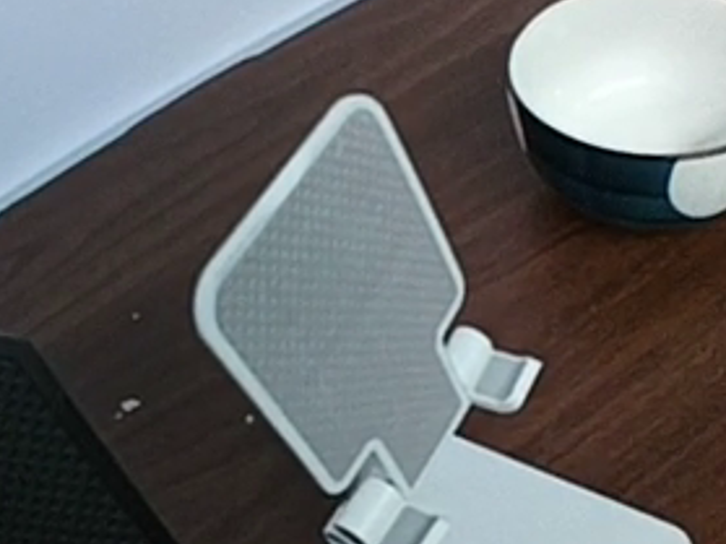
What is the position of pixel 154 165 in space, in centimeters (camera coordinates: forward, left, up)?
(45.0, 10.8, 5.7)

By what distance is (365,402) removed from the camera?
7.74 inches

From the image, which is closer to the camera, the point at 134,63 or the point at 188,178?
the point at 188,178

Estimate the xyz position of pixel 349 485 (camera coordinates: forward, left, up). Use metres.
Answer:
(0.212, 0.003, -0.052)

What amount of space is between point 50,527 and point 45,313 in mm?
265

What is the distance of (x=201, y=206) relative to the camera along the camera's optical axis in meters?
0.420

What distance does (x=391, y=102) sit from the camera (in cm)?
43.8

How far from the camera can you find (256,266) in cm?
16.4

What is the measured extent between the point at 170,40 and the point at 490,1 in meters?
0.187

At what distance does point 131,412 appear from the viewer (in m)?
0.347

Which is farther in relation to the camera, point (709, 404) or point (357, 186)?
point (709, 404)

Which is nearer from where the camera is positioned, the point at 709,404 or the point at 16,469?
the point at 16,469

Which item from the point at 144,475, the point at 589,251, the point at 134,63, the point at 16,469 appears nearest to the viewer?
the point at 16,469

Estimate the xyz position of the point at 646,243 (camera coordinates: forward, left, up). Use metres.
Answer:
(0.346, -0.116, 0.013)

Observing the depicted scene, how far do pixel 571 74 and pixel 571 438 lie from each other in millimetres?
158

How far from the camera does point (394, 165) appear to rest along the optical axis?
0.630ft

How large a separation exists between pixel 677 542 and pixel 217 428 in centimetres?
17.7

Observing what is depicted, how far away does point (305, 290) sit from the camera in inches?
6.89

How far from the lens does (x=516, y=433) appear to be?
0.305 metres

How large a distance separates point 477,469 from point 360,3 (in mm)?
313

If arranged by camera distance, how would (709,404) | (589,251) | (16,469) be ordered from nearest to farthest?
(16,469)
(709,404)
(589,251)

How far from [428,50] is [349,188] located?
0.978 feet

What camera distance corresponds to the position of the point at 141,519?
0.158m
